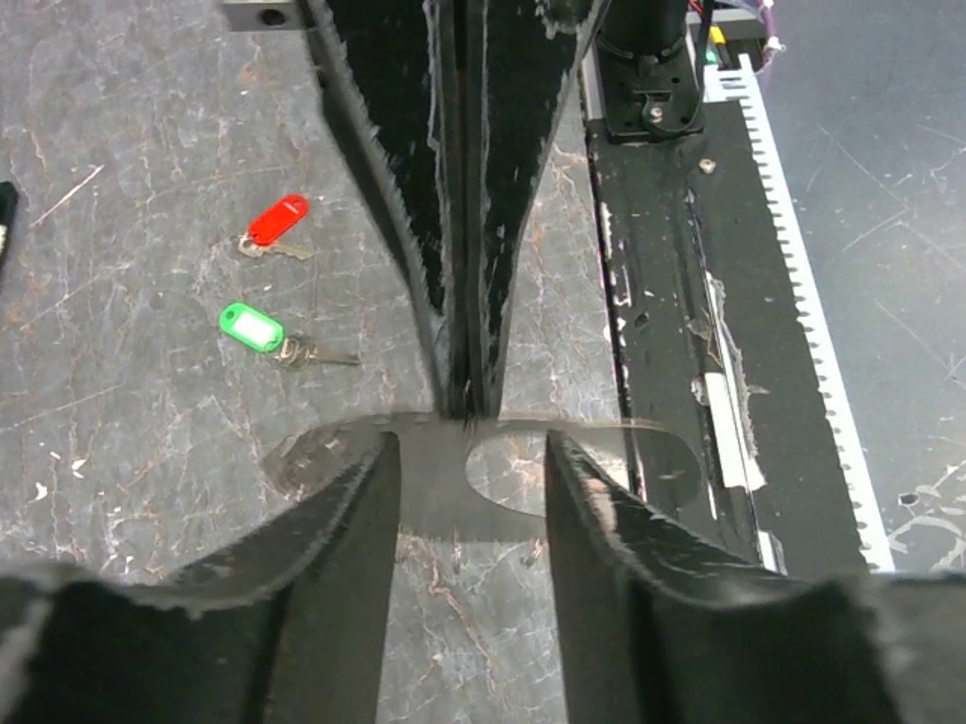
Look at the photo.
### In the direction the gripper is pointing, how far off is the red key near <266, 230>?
Close to 0.283 meters.

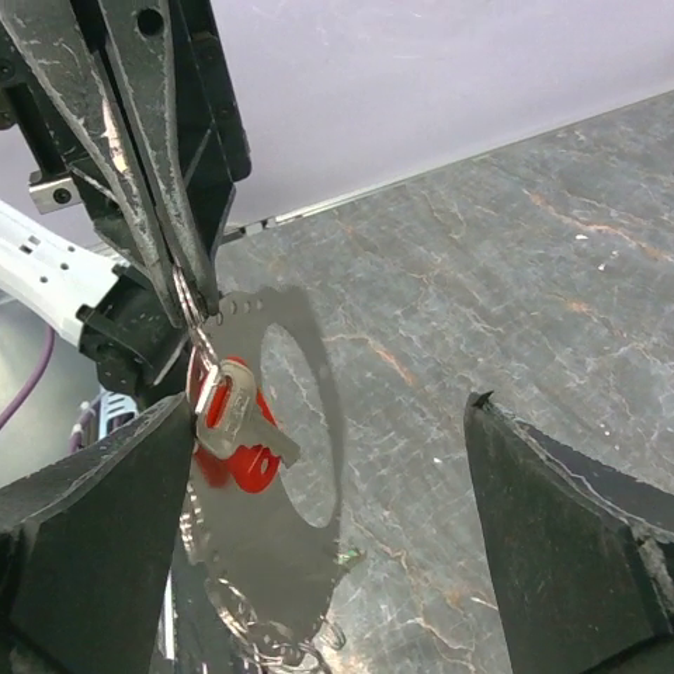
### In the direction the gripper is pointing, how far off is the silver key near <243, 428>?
Close to 0.007 meters.

